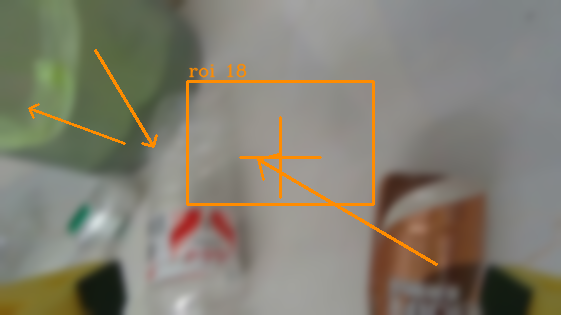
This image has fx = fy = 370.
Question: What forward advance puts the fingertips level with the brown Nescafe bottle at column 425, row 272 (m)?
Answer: 0.064 metres

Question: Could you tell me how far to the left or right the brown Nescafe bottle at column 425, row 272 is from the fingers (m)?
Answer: 0.061 metres to the right

